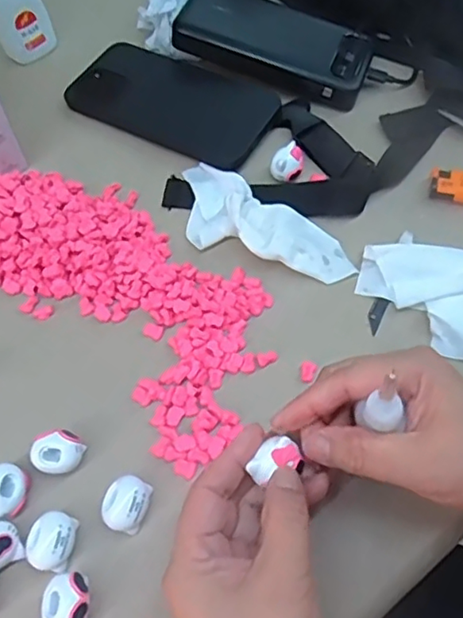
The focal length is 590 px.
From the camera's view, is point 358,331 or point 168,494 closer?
point 168,494

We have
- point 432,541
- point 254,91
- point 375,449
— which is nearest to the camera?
point 375,449

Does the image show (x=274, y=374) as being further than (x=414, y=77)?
No

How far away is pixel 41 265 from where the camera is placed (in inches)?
15.03

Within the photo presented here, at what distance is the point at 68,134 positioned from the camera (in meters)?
0.464

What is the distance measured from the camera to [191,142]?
1.427 feet

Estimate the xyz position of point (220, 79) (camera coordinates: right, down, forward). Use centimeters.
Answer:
(-0.9, -17.8, 45.1)

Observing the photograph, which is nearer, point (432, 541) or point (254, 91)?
point (432, 541)

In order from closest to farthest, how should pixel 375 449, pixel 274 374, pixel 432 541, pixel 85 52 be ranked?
1. pixel 375 449
2. pixel 432 541
3. pixel 274 374
4. pixel 85 52

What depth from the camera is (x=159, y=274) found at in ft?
1.239

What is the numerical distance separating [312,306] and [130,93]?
9.02 inches

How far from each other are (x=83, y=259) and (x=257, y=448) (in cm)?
17.4

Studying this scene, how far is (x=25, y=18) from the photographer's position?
0.477 metres

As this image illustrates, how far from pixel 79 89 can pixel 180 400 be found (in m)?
0.276

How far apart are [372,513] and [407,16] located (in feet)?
1.287

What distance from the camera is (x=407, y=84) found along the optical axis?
1.522ft

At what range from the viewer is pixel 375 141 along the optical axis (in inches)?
17.51

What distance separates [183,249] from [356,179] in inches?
5.14

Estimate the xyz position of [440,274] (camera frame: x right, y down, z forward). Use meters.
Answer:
(0.131, -0.022, 0.365)

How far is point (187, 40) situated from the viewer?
0.458 m

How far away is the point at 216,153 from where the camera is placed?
0.428 m

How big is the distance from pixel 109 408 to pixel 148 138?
0.700 ft

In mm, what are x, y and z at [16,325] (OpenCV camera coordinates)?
(-134, 10, 373)
